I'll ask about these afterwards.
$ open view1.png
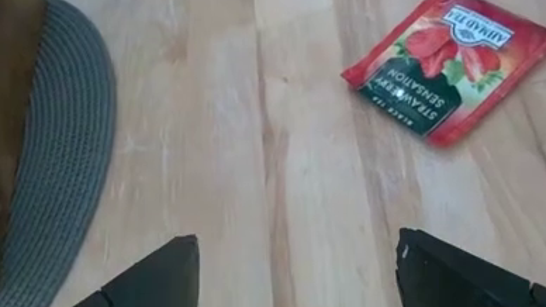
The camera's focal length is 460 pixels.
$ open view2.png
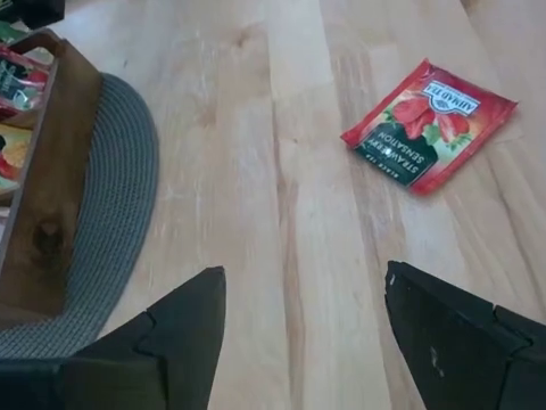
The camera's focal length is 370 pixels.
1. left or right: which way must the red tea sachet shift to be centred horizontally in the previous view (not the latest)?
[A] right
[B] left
[B]
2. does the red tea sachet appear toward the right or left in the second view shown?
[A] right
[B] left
[A]
